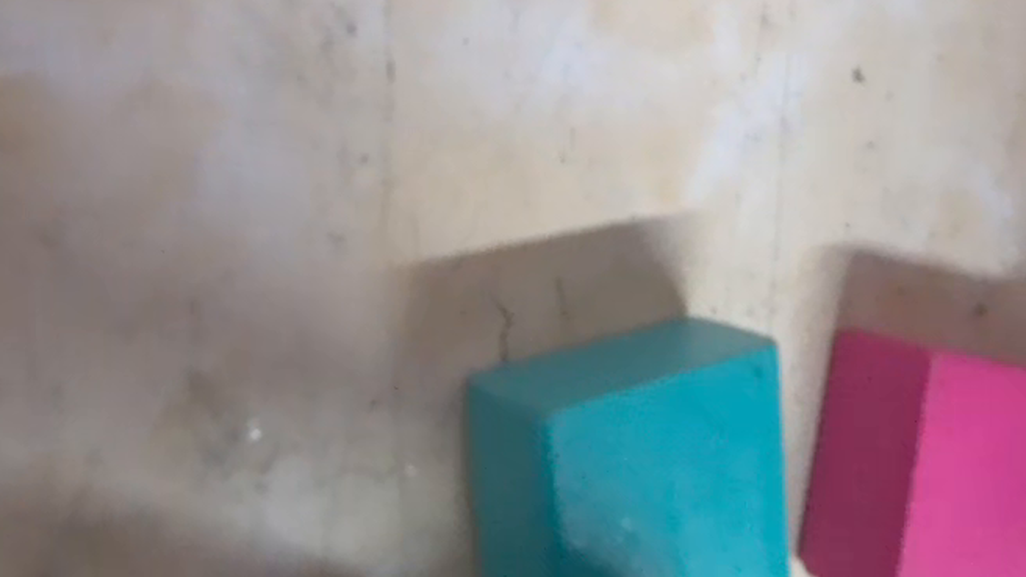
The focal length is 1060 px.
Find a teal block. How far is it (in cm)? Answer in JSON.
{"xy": [621, 433], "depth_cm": 9.6}
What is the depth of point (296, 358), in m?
0.093
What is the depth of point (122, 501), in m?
0.085
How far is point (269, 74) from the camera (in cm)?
9.0
